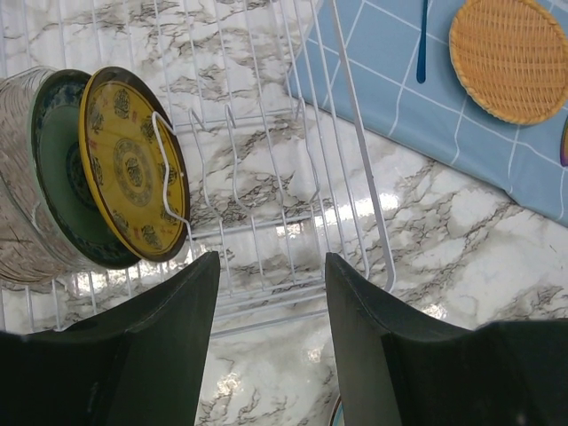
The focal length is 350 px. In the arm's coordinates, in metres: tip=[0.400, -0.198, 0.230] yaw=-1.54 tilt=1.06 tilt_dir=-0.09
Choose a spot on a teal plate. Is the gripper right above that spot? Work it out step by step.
Teal plate: pixel (54, 113)
Going straight down, the gripper lands at: (237, 271)
Error right in the image ~ -0.135 m
Error up in the image ~ 0.104 m
Image right, in the arm's axes = (cos(yaw), sin(yaw)) = (cos(-1.54), sin(-1.54)) = (0.031, -1.000)
Image up, in the arm's axes = (-sin(yaw), cos(yaw)) = (1.000, 0.031)
Move = error right * image right + error up * image up = -0.135 * (0.031, -1.000) + 0.104 * (1.000, 0.031) = (0.100, 0.138) m
Target = tip + move = (0.400, -0.198) + (0.100, 0.138) = (0.500, -0.060) m
Distance to move = sqrt(0.100**2 + 0.138**2) = 0.170 m
Lined up (within 0.02 m)? 0.170 >= 0.02, so no
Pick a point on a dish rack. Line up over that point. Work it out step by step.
Dish rack: pixel (277, 201)
Going straight down, the gripper lands at: (237, 271)
Error right in the image ~ 0.040 m
Error up in the image ~ 0.073 m
Image right, in the arm's axes = (cos(yaw), sin(yaw)) = (cos(-1.54), sin(-1.54)) = (0.031, -1.000)
Image up, in the arm's axes = (-sin(yaw), cos(yaw)) = (1.000, 0.031)
Move = error right * image right + error up * image up = 0.040 * (0.031, -1.000) + 0.073 * (1.000, 0.031) = (0.074, -0.038) m
Target = tip + move = (0.400, -0.198) + (0.074, -0.038) = (0.474, -0.236) m
Distance to move = sqrt(0.074**2 + (-0.038)**2) = 0.083 m
Lined up before moving (within 0.02 m)? 0.083 >= 0.02, so no
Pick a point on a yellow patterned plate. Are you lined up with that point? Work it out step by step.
Yellow patterned plate: pixel (122, 160)
Going straight down, the gripper lands at: (237, 271)
Error right in the image ~ -0.095 m
Error up in the image ~ 0.081 m
Image right, in the arm's axes = (cos(yaw), sin(yaw)) = (cos(-1.54), sin(-1.54)) = (0.031, -1.000)
Image up, in the arm's axes = (-sin(yaw), cos(yaw)) = (1.000, 0.031)
Move = error right * image right + error up * image up = -0.095 * (0.031, -1.000) + 0.081 * (1.000, 0.031) = (0.078, 0.098) m
Target = tip + move = (0.400, -0.198) + (0.078, 0.098) = (0.478, -0.100) m
Distance to move = sqrt(0.078**2 + 0.098**2) = 0.125 m
Lined up (within 0.02 m)? 0.125 >= 0.02, so no
